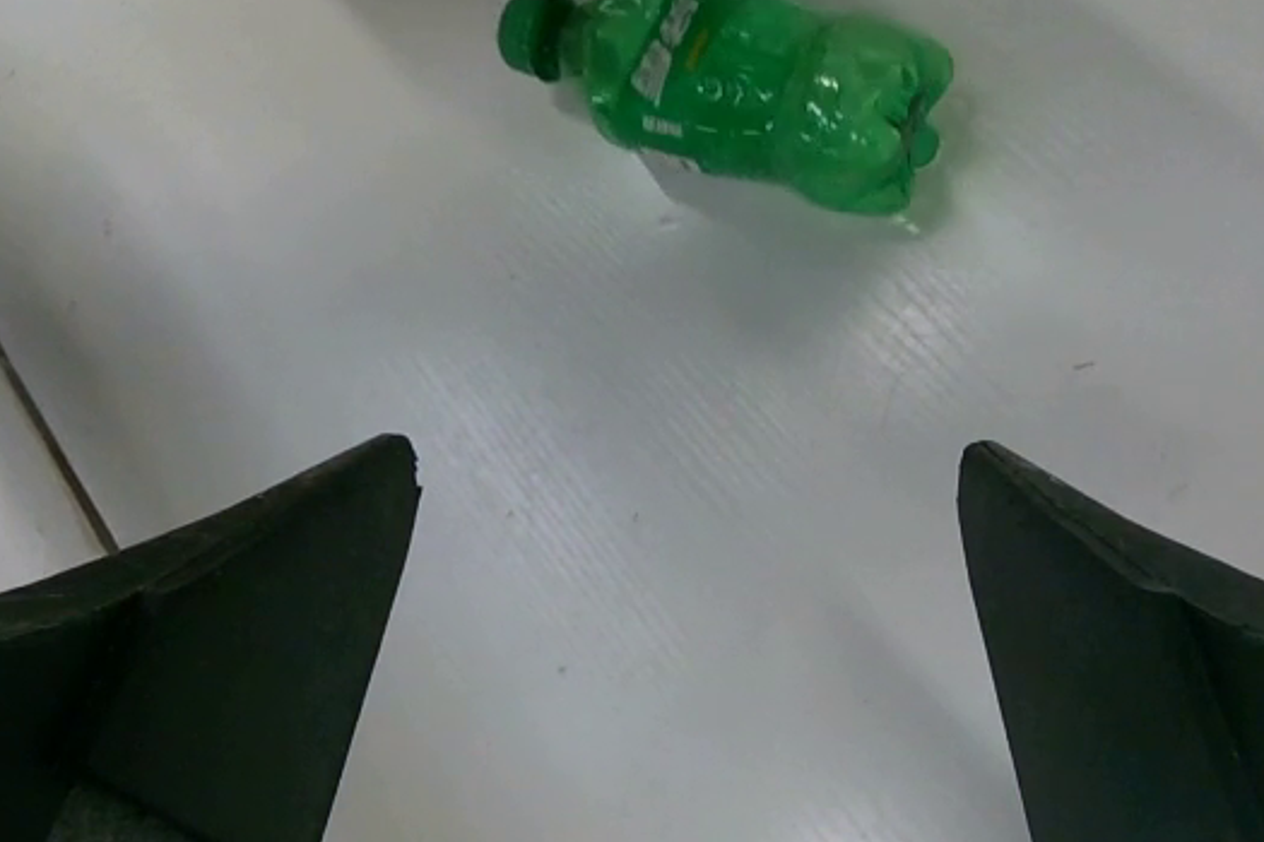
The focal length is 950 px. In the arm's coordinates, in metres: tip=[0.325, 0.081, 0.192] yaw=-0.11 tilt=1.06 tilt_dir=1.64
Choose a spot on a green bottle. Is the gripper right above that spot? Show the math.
Green bottle: pixel (733, 80)
Going straight down, the gripper lands at: (866, 478)
Error right in the image ≈ -0.029 m
Error up in the image ≈ 0.121 m
Image right, in the arm's axes = (cos(yaw), sin(yaw)) = (cos(-0.11), sin(-0.11)) = (0.994, -0.110)
Image up, in the arm's axes = (-sin(yaw), cos(yaw)) = (0.110, 0.994)
Move = error right · image right + error up · image up = -0.029 · (0.994, -0.110) + 0.121 · (0.110, 0.994) = (-0.016, 0.123) m
Target = tip + move = (0.325, 0.081) + (-0.016, 0.123) = (0.309, 0.204) m
Distance to move = √((-0.016)² + 0.123²) = 0.124 m
Lined up (within 0.02 m)? 0.124 ≥ 0.02, so no
